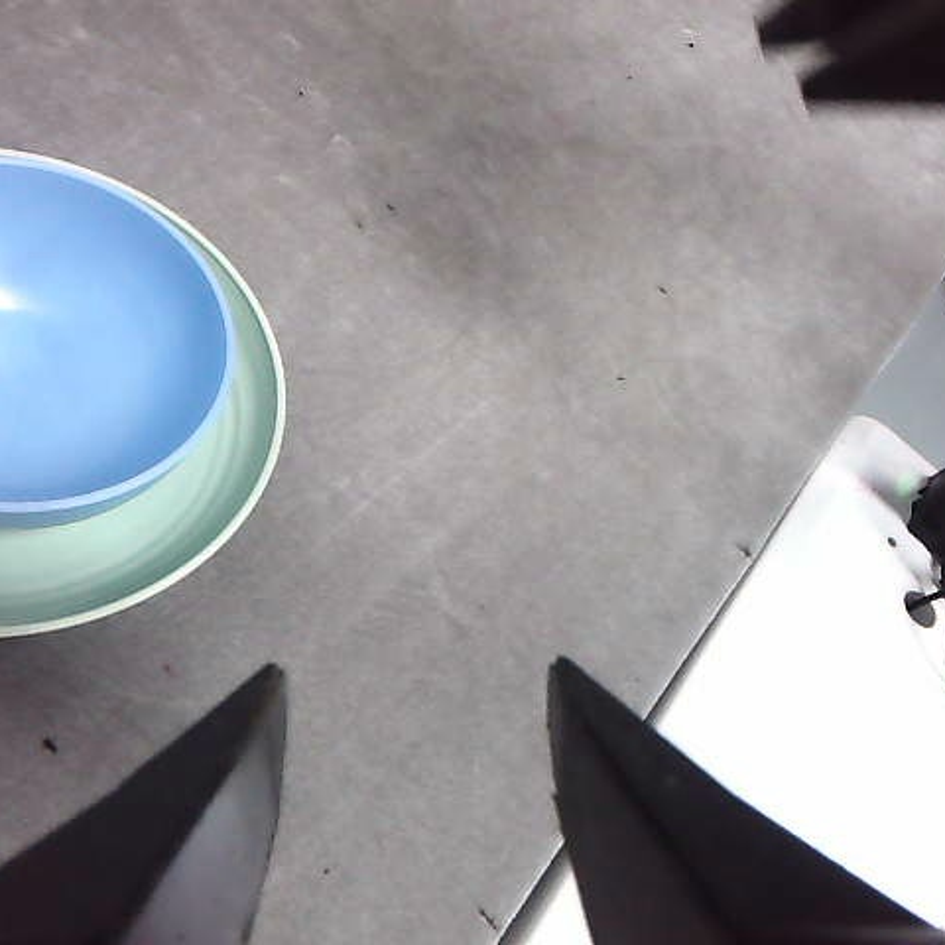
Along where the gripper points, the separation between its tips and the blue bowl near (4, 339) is 8 inches.
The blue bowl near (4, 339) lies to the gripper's left.
